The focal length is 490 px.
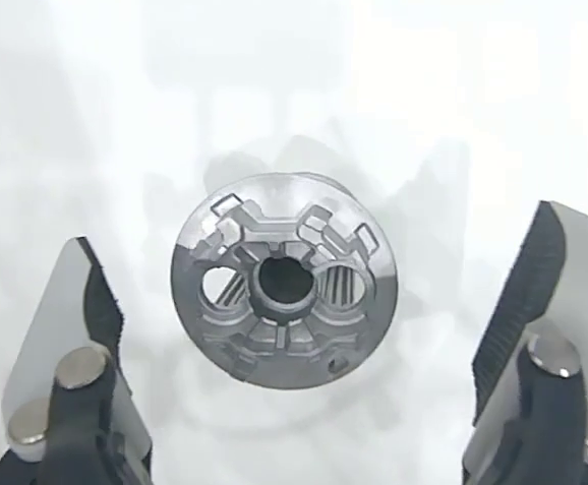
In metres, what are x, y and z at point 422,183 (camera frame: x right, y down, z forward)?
(0.043, -0.018, 0.166)

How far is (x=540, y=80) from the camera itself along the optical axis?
0.491 feet

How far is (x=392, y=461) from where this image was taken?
201mm

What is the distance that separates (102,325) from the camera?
0.102 meters

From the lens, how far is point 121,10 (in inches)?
6.38

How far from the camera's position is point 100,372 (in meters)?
0.086

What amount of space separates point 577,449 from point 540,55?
12.3cm

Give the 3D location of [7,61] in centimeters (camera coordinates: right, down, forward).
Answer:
(-10.2, -6.2, 17.3)

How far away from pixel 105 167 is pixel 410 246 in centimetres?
11.3

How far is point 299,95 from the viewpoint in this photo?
163mm

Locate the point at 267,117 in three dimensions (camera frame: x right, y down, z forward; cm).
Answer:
(-1.1, -4.0, 16.7)

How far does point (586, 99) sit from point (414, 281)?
0.277ft

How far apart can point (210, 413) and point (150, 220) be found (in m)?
0.082

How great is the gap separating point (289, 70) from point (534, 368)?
0.390 feet

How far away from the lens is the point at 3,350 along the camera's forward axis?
211 mm

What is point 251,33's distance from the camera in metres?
0.159

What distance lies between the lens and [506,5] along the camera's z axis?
144 millimetres

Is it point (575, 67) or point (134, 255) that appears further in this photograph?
point (134, 255)

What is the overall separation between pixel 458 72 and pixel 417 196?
1.72 inches
